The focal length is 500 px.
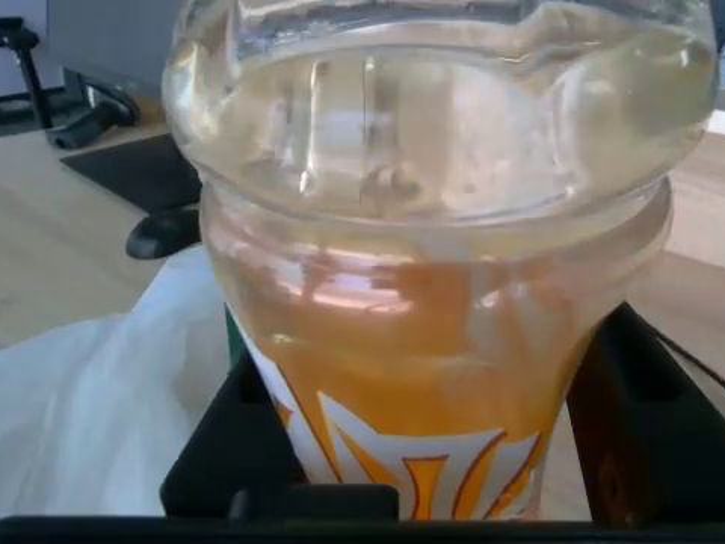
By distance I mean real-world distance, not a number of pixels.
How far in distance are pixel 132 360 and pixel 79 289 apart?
19.7 cm

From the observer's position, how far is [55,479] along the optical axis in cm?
22.7

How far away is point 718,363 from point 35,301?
0.553m

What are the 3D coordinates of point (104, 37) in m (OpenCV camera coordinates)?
(-0.304, -0.280, 0.621)

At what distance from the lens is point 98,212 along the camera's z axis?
56.5cm

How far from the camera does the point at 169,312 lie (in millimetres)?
307

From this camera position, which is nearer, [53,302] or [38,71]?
[53,302]

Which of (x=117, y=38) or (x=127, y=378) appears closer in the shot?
(x=127, y=378)

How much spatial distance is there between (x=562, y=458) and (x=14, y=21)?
1.151 meters

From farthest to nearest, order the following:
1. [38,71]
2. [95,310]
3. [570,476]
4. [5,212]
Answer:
1. [38,71]
2. [5,212]
3. [95,310]
4. [570,476]

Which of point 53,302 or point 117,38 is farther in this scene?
point 117,38

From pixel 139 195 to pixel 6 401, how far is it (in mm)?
396

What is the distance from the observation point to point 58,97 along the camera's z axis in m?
1.050

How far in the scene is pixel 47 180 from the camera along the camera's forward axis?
63.2 cm

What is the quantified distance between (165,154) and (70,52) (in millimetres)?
173

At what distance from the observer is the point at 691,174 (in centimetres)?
47.0

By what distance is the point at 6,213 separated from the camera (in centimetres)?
56.2

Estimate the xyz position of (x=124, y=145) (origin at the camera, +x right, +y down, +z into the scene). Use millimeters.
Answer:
(-323, -173, 715)

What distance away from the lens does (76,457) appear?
9.50 inches

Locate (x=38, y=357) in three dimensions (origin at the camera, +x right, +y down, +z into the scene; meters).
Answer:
(-0.155, 0.041, 0.256)

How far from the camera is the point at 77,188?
0.615m

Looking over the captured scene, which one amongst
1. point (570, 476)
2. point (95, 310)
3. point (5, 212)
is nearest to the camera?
point (570, 476)

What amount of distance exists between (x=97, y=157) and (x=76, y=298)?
0.313 metres
